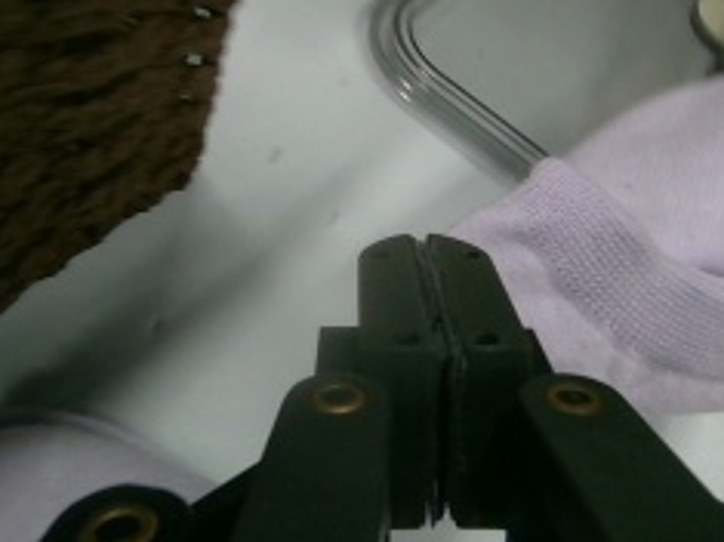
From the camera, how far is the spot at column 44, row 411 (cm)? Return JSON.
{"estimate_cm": 12.4}
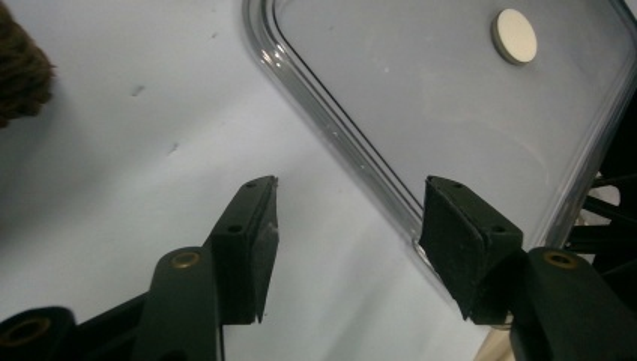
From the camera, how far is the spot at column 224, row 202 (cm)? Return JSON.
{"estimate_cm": 11.5}
